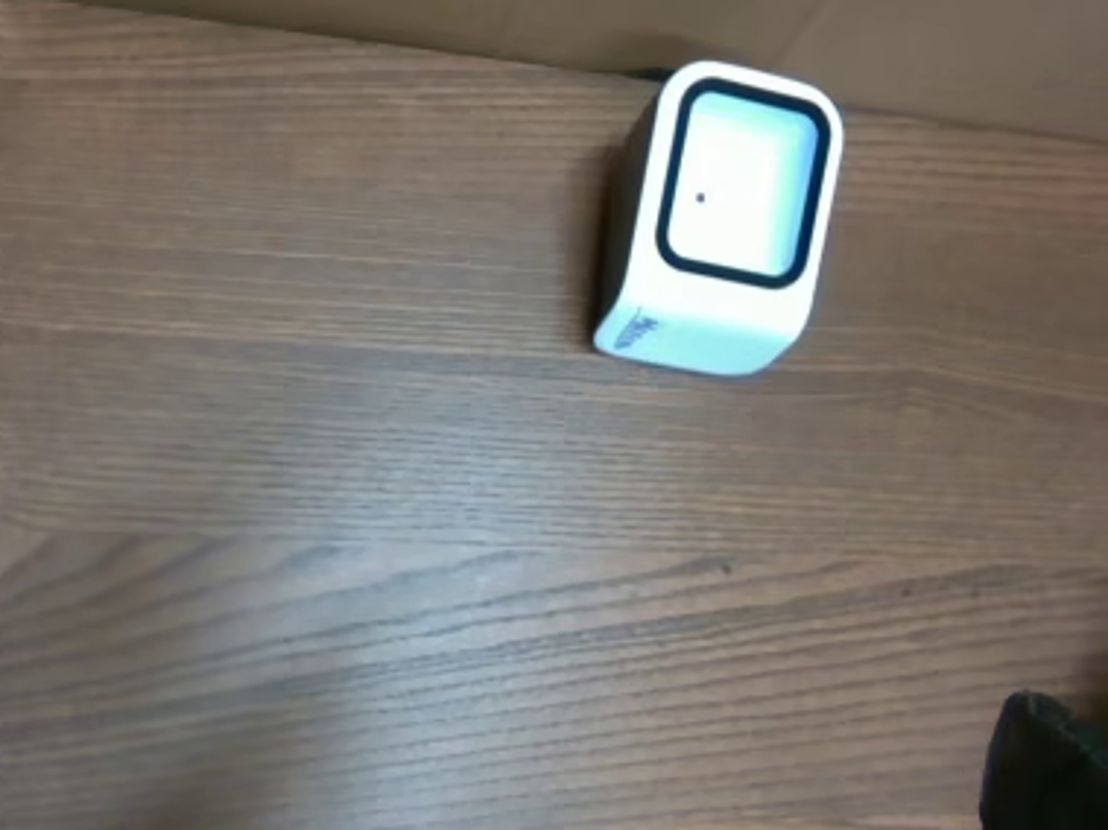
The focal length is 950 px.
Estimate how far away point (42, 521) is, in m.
0.397
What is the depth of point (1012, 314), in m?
0.527
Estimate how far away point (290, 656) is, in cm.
40.4
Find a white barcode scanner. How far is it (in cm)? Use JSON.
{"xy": [735, 144], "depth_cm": 41.6}
